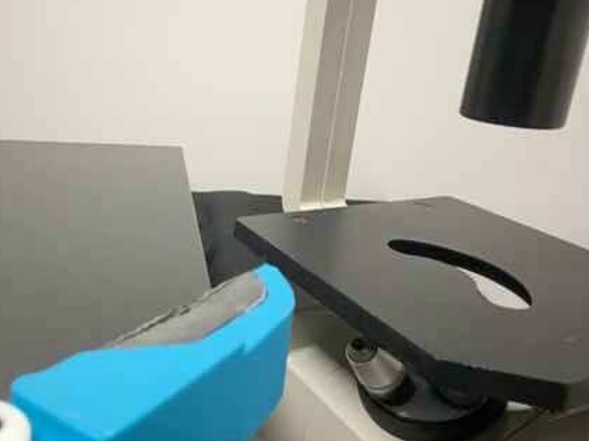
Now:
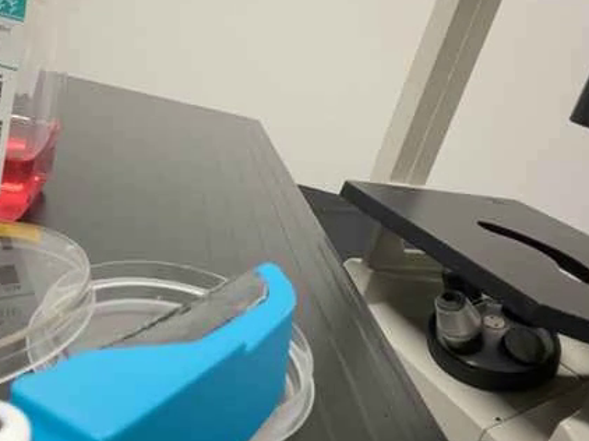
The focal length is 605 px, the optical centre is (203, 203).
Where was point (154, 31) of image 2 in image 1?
[79, 63]
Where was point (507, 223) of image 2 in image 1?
[425, 236]
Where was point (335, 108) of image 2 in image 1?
[282, 108]
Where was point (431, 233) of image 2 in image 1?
[322, 275]
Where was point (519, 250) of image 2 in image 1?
[432, 274]
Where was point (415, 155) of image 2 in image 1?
[324, 165]
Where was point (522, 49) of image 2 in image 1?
[462, 13]
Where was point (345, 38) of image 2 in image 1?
[277, 35]
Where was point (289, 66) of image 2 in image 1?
[226, 74]
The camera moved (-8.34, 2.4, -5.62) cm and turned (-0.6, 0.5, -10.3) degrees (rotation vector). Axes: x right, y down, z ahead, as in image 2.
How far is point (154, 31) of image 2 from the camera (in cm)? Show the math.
In image 1: (79, 63)
Lens distortion: small
Without the rotation = (79, 63) rotated by (0.6, -0.5, 10.3) degrees = (101, 36)
Parallax in x = 101 - 154 = -53 px
Pixels from centre = 101 - 203 = -102 px
Depth = (focal length × move right - pixels from centre × move ahead) / parallax = (605 × (-8.34) - (-102) × (-5.62)) / (-53) = (-5045.7 - 573.24) / (-53) = -5618.94 / (-53) = 106.0 cm
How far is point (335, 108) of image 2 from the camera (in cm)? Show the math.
In image 1: (282, 108)
Lens distortion: small
Without the rotation = (282, 108) rotated by (0.6, -0.5, 10.3) degrees = (293, 117)
Parallax in x = 293 - 335 = -42 px
Pixels from centre = 293 - 203 = 90 px
Depth = (focal length × move right - pixels from centre × move ahead) / parallax = (605 × (-8.34) - 90 × (-5.62)) / (-42) = (-5045.7 - (-505.8)) / (-42) = -4539.9 / (-42) = 108.1 cm
